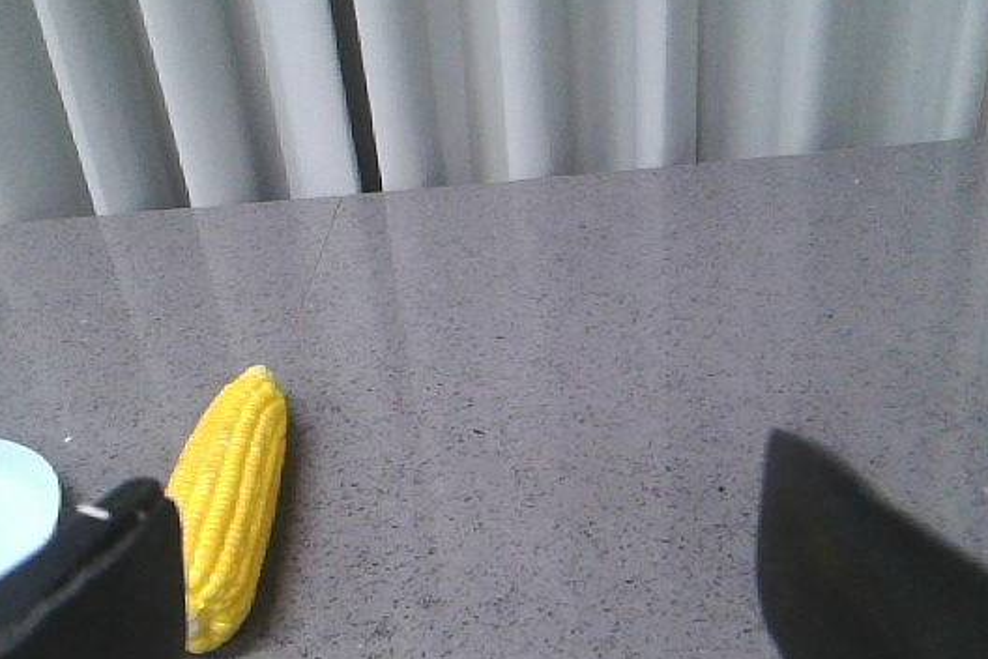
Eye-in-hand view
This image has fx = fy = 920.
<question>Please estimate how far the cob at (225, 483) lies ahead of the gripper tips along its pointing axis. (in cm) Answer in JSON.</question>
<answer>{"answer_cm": 24.4}</answer>
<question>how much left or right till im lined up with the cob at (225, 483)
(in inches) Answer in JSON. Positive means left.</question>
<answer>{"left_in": 4.1}</answer>
